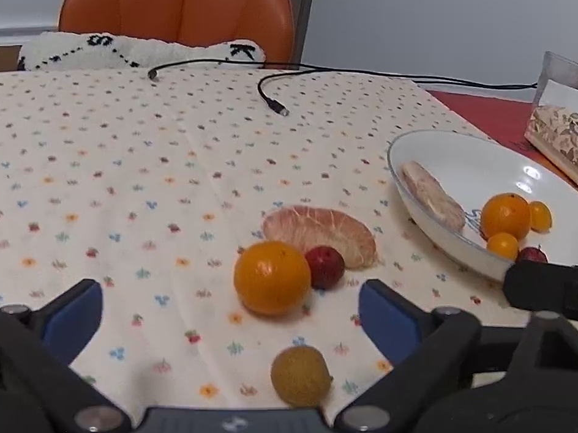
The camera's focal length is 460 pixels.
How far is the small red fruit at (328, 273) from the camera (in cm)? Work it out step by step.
Real size ~ 2.5 cm
Edge pixels: (321, 246), (332, 289)
Size in pixels = sqrt((332 - 321)**2 + (289 - 246)**2) = 44 px
Distance from the camera = focal length * real size / size in pixels = 460 * 2.5 / 44 = 26.1 cm
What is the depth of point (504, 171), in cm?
37.4
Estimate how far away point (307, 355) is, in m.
0.185
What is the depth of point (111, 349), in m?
0.195
